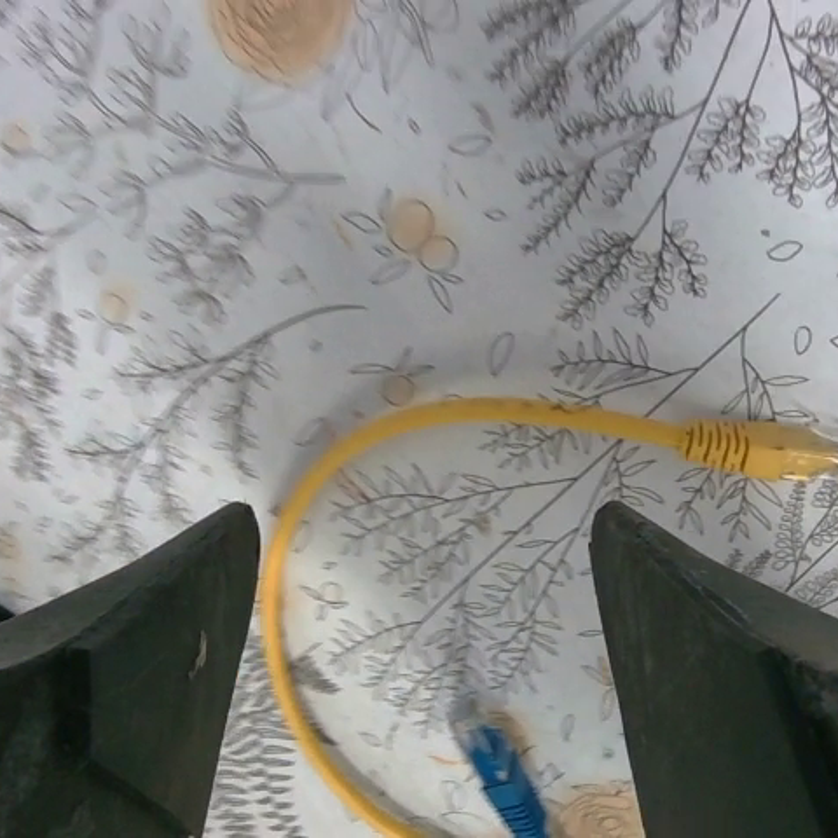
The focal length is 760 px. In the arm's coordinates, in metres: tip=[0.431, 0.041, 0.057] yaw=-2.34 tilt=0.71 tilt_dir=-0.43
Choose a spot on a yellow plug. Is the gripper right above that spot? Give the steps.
Yellow plug: at (762, 449)
Spot straight below the gripper: (482, 455)
Gap right in the image ~ 0.067 m
Gap up in the image ~ 0.009 m
Image right, in the arm's axes = (cos(yaw), sin(yaw)) = (cos(-2.34), sin(-2.34)) = (-0.696, -0.718)
Image up, in the arm's axes = (-sin(yaw), cos(yaw)) = (0.718, -0.696)
Move = gap right * image right + gap up * image up = 0.067 * (-0.696, -0.718) + 0.009 * (0.718, -0.696) = (-0.040, -0.054) m
Goal = tip + move = (0.431, 0.041) + (-0.040, -0.054) = (0.391, -0.013) m
Length of the move = sqrt((-0.040)**2 + (-0.054)**2) = 0.067 m
Lined up (within 0.02 m)? 0.067 >= 0.02, so no
